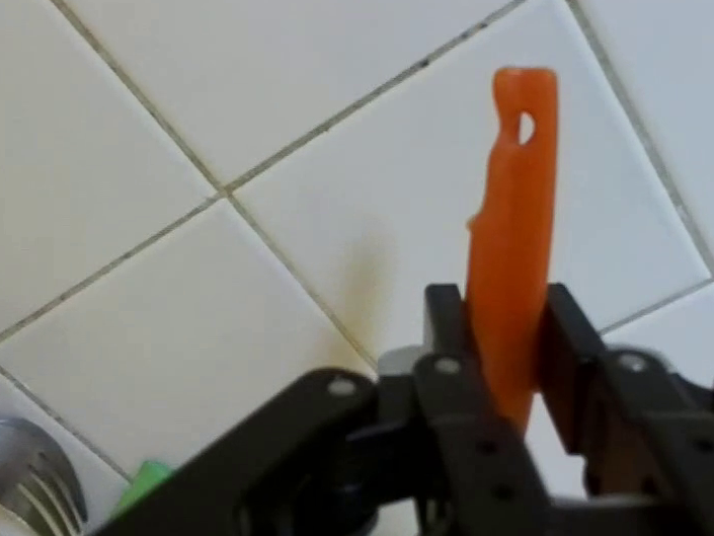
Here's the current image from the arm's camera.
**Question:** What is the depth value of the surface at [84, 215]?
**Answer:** In this image, the depth of the surface at [84, 215] is roughly 23.1 cm.

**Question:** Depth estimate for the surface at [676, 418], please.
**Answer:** The surface at [676, 418] appears at a camera distance of 10.5 cm.

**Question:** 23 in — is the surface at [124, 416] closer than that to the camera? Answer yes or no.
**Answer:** Yes

